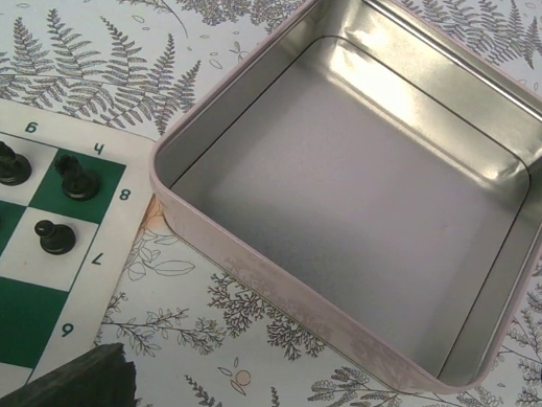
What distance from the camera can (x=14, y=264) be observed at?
24.2 centimetres

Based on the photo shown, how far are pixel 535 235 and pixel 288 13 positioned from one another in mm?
227

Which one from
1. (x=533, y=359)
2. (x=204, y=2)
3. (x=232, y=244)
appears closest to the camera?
(x=232, y=244)

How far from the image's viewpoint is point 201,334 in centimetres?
23.7

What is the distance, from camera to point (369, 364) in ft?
0.732

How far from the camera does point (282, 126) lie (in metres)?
0.289

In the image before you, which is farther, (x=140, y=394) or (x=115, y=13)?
(x=115, y=13)

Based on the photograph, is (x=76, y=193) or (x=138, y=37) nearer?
(x=76, y=193)

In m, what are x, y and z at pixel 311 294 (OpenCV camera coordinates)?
(0.018, 0.040, 0.197)

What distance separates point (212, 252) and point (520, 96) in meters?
0.205

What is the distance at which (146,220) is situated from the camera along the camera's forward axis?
0.257m

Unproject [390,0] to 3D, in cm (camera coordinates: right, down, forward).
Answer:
(7.5, -12.7, 27.3)

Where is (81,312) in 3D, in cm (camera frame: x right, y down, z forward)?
(-9.1, 5.4, 23.5)

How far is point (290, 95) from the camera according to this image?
0.299 meters

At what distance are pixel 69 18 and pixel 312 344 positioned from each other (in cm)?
25.2

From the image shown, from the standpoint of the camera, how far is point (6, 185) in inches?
10.13

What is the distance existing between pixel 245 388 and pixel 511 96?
22.9 centimetres

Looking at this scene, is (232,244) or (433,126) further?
(433,126)

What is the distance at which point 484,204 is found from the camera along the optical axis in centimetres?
28.1

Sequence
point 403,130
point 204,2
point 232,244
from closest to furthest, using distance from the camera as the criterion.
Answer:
1. point 232,244
2. point 403,130
3. point 204,2

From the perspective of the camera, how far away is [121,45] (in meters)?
0.302

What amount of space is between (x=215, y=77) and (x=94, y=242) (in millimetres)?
126

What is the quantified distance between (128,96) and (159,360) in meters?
0.155
